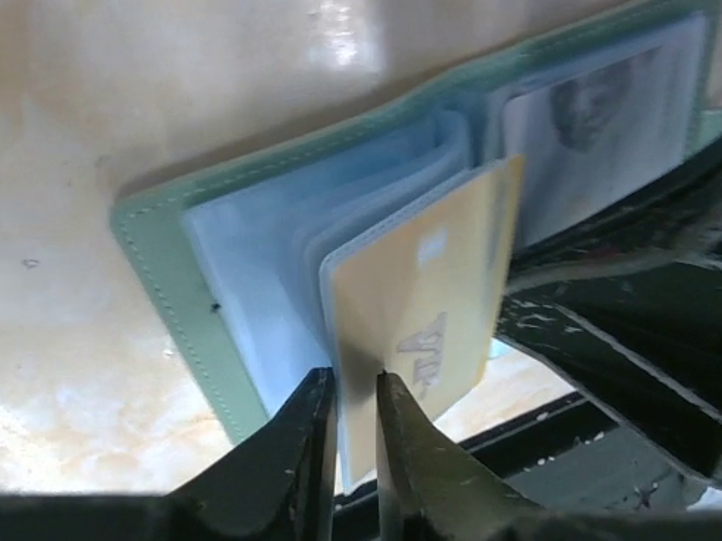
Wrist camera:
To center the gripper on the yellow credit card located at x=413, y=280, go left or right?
right

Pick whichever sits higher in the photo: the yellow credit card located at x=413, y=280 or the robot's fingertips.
the yellow credit card located at x=413, y=280

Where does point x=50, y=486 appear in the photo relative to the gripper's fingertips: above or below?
below

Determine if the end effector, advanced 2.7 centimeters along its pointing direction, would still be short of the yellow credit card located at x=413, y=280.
no

